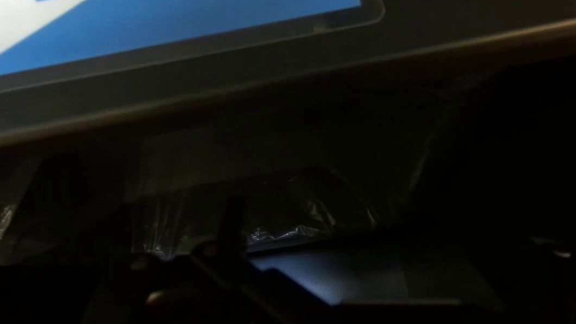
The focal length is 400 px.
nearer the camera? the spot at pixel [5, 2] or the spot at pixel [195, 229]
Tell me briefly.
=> That's the spot at pixel [5, 2].
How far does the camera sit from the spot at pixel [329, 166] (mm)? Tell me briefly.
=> The camera is 508 millimetres from the spot at pixel [329, 166].
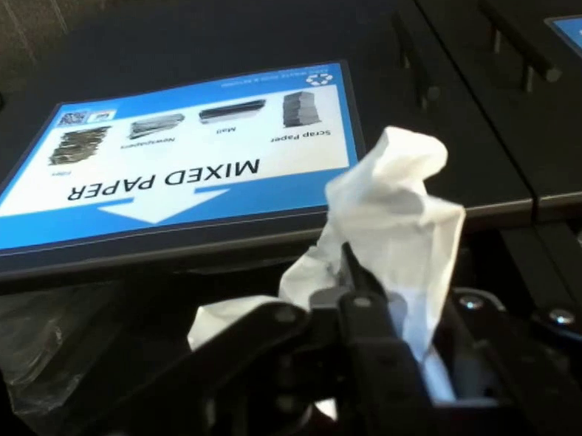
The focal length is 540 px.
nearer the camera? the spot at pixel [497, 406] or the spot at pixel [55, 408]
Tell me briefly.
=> That's the spot at pixel [497, 406].
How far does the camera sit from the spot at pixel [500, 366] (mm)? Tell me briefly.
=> The camera is 97 millimetres from the spot at pixel [500, 366].
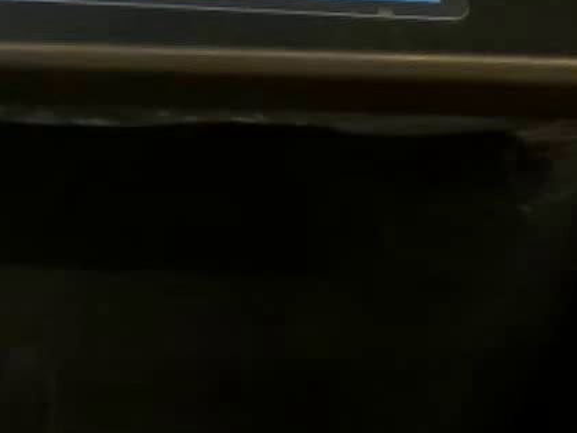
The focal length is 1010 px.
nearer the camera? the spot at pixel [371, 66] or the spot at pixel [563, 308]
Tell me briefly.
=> That's the spot at pixel [371, 66].
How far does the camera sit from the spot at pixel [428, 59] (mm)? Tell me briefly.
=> The camera is 256 millimetres from the spot at pixel [428, 59].
